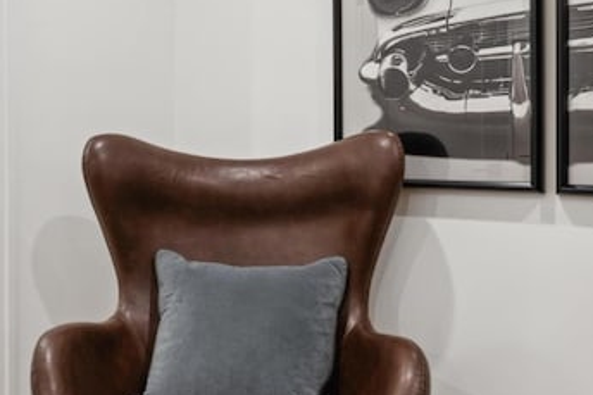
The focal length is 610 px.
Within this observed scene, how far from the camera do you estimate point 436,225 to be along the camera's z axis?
5.77 feet

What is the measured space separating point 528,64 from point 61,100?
1406 millimetres

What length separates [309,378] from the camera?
1.45m

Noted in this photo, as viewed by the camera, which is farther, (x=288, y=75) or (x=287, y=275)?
(x=288, y=75)

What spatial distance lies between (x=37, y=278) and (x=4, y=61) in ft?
2.34

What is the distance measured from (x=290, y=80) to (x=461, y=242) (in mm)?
743

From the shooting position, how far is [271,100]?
2.07 meters

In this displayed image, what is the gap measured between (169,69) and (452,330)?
139cm

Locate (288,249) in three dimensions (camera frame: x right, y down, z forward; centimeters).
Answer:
(-3, 14, 171)

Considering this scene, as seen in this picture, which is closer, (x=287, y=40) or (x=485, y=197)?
(x=485, y=197)

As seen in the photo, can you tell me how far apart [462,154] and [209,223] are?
715 millimetres

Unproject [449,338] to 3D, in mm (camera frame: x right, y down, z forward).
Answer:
(403, 380, 1750)

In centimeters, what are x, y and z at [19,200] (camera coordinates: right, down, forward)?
(-89, 1, 184)

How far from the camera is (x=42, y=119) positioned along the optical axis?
1895mm

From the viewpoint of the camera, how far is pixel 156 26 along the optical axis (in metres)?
2.26

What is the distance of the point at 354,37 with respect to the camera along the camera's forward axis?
6.05 feet

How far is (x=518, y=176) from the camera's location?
160 centimetres

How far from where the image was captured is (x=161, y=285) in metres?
1.61

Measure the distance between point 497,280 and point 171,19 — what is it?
4.94 ft

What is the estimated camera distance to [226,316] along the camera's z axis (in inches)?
57.9
